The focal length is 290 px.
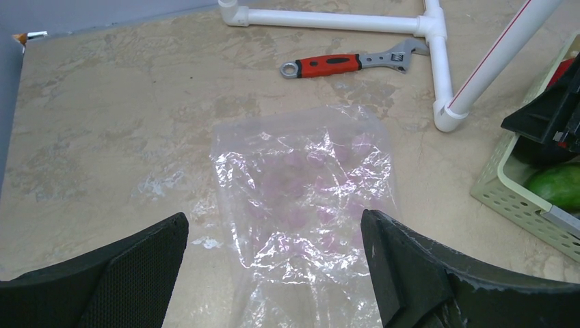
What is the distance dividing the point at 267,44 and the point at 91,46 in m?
0.324

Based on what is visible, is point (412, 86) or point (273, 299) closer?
point (273, 299)

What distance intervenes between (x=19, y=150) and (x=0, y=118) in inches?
3.05

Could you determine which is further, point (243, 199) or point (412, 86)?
point (412, 86)

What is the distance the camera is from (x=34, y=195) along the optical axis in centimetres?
41.7

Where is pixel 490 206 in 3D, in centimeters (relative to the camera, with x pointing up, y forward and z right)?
(-5.5, 39.7, 26.7)

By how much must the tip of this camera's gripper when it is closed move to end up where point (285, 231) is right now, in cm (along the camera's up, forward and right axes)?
(-6.3, 24.4, -0.4)

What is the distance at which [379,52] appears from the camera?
1.682 feet

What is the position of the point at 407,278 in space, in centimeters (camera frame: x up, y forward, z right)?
(-3.5, 9.1, 3.5)

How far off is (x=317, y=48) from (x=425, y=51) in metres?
0.187

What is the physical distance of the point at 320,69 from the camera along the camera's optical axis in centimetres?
48.2

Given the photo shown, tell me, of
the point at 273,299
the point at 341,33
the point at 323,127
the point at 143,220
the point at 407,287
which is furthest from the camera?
the point at 341,33

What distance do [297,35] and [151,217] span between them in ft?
1.281

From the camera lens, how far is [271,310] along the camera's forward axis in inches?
13.98

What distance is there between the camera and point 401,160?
0.430 metres

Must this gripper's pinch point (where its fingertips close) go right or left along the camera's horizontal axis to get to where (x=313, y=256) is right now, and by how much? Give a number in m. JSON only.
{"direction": "right", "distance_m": 0.033}

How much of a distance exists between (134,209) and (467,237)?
454 mm

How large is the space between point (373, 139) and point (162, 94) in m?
0.349

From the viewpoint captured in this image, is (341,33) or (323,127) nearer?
(323,127)

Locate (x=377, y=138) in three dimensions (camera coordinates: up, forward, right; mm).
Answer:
(42, 440, 125)

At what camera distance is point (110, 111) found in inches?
18.61

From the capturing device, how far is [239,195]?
0.413m

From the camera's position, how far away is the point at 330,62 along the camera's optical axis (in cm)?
48.7

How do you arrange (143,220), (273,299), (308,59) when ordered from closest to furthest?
(273,299), (143,220), (308,59)

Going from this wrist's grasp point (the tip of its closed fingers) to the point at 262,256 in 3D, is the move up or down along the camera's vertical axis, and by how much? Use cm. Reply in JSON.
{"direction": "down", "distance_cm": 9.2}

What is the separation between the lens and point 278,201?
0.409 m

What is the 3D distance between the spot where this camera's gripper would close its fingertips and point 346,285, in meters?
0.260
